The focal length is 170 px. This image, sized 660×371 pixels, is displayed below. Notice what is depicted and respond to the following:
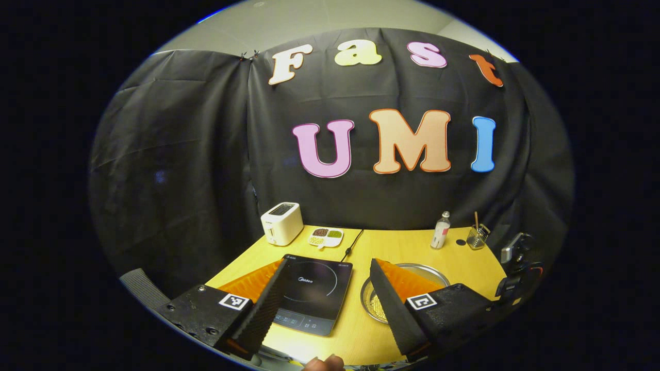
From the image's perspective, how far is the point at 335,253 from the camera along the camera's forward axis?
0.631 meters

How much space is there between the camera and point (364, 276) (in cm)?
48.2

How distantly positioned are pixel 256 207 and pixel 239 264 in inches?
17.07

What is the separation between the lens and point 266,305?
0.074 metres

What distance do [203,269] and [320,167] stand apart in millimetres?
889

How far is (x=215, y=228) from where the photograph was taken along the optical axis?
0.688 m

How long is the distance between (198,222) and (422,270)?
963 millimetres

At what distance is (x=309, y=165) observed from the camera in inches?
28.97

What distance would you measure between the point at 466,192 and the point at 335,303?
73.6 cm

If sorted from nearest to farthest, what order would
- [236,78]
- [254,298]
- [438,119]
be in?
[254,298], [438,119], [236,78]

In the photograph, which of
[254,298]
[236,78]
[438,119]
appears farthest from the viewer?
[236,78]

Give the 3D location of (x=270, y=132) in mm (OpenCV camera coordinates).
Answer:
(-294, -322, 739)

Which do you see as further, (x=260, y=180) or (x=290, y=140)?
(x=260, y=180)

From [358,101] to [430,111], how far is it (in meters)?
0.297

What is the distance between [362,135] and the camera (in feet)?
2.032

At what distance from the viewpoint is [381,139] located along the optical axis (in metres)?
0.600

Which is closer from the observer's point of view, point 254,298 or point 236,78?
point 254,298

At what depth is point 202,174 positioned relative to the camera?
2.038ft

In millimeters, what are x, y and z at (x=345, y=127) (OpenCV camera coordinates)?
(63, -286, 623)

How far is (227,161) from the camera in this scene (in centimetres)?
73.9

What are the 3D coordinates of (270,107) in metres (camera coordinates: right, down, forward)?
(-0.297, -0.465, 0.695)

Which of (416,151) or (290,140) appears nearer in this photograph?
(416,151)

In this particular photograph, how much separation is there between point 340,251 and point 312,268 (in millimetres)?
180
